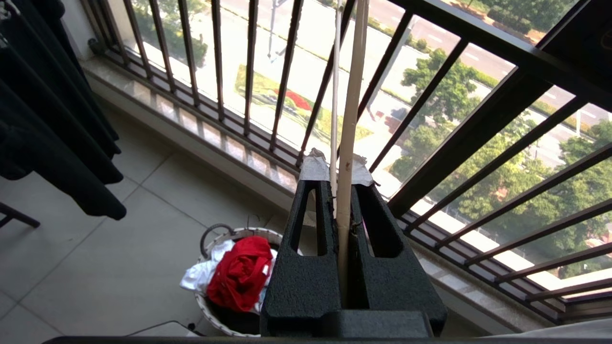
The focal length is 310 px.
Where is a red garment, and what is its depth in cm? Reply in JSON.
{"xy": [236, 283], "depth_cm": 89.5}
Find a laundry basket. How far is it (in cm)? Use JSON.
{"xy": [239, 233], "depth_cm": 107.7}
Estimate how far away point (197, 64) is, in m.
1.172
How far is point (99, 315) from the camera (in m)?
1.159
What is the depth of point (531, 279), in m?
1.109
